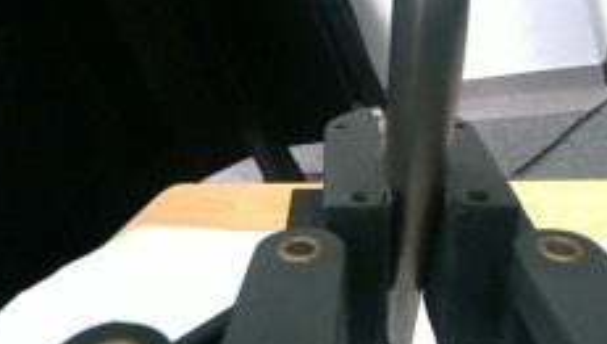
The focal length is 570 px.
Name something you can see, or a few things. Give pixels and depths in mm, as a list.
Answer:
- knife [429,9]: 69 mm

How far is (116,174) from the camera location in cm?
149.7

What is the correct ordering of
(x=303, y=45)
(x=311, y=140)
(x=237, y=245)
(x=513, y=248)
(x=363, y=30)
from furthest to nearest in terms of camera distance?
(x=363, y=30), (x=311, y=140), (x=303, y=45), (x=237, y=245), (x=513, y=248)

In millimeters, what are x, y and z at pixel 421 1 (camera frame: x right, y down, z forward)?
(15, -21, 69)

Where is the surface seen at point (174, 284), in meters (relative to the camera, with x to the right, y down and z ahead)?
(-0.105, 0.092, 0.489)

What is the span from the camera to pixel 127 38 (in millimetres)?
1493

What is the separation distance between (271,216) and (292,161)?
1201mm

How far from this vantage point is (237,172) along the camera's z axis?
5.894 ft

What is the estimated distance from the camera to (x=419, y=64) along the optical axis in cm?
7.2

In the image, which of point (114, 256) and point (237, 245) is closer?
point (237, 245)

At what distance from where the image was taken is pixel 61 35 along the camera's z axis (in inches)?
54.09

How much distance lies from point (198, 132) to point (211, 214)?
1075 mm

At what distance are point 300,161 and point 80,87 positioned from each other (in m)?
0.714

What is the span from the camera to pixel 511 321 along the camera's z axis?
0.077 m

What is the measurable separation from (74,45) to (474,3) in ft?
3.764

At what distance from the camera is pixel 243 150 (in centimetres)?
175.1

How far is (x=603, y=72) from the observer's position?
162.5 cm

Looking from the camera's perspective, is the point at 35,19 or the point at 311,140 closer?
the point at 35,19
